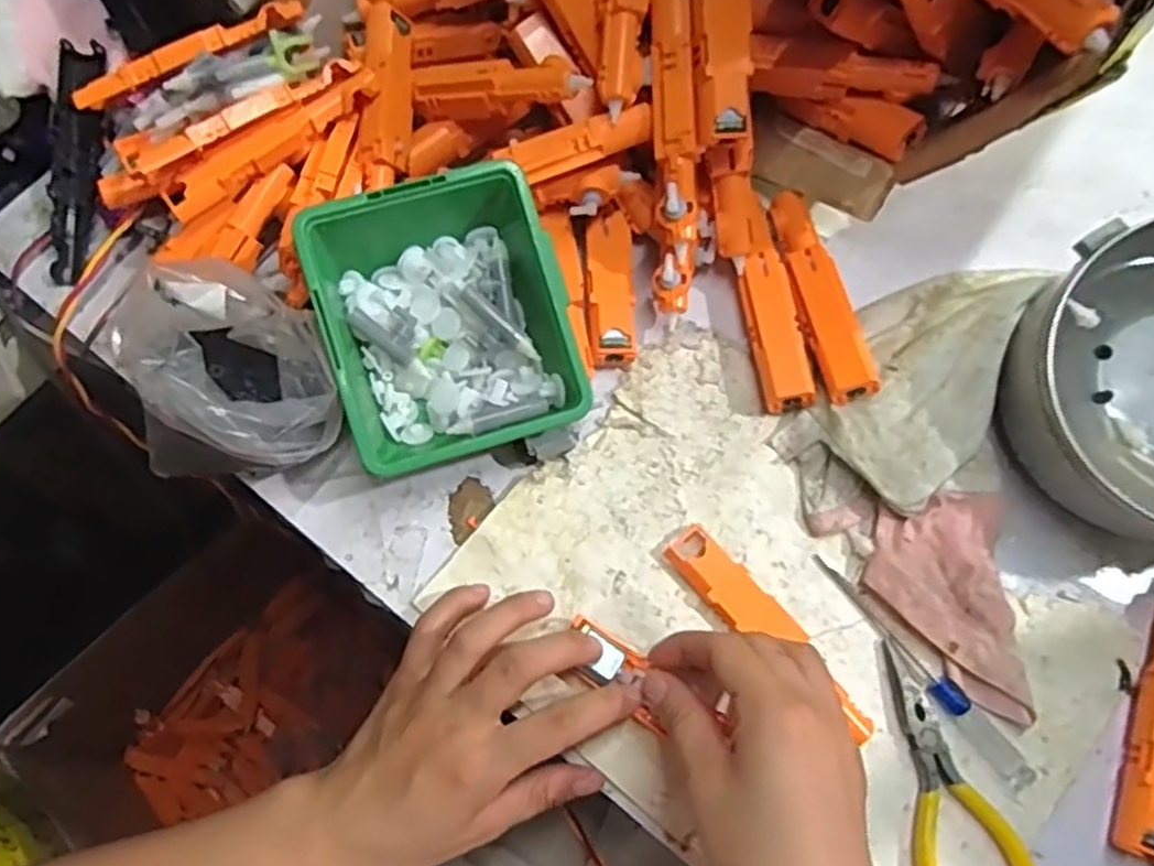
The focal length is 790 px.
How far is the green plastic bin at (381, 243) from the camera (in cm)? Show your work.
Edge pixels: (405, 183), (484, 452)
Real span across the line of sight ≈ 13.5 cm
Span in the image = √((484 − 405)² + (452 − 183)²) = 280 px
Distance from the camera = focal length × real span / span in the image = 790 × 13.5 / 280 = 38.1 cm
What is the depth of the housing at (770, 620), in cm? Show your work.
Edge pixels: (674, 536), (871, 735)
Real span across the line of sight ≈ 13.0 cm
Span in the image = √((871 − 674)² + (735 − 536)²) = 280 px
Distance from the camera = focal length × real span / span in the image = 790 × 13.0 / 280 = 36.7 cm
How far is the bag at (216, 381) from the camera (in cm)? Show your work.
Edge pixels: (92, 347), (323, 347)
Real span across the line of sight ≈ 10.6 cm
Span in the image = 323 − 92 = 231 px
Distance from the camera = focal length × real span / span in the image = 790 × 10.6 / 231 = 36.3 cm
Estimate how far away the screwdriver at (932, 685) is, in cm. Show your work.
Edge pixels: (819, 555), (1029, 786)
Real span across the line of sight ≈ 14.6 cm
Span in the image = √((1029 − 819)² + (786 − 555)²) = 312 px
Distance from the camera = focal length × real span / span in the image = 790 × 14.6 / 312 = 37.0 cm
